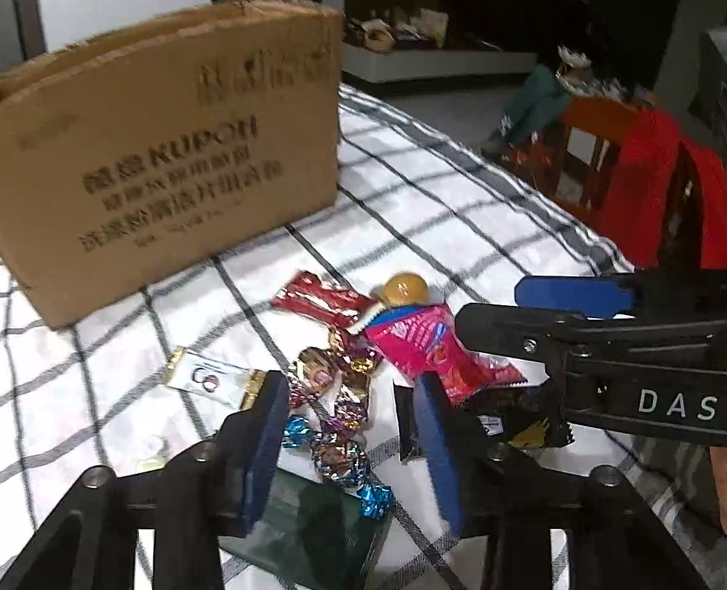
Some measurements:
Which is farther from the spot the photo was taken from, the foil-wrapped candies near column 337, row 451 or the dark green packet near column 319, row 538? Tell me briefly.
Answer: The foil-wrapped candies, I'd say.
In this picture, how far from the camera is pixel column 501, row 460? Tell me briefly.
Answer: Roughly 7.6 cm.
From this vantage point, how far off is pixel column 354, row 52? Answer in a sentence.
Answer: Its depth is about 200.2 cm.
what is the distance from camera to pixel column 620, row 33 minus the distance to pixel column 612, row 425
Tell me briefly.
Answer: About 240.0 cm further away.
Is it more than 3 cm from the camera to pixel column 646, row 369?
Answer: yes
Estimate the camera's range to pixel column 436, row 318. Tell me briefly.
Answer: Looks like 19.6 cm.
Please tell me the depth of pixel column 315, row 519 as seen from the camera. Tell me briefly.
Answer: Approximately 13.7 cm.
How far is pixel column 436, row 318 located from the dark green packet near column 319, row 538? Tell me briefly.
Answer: Best guess: 12.2 cm.
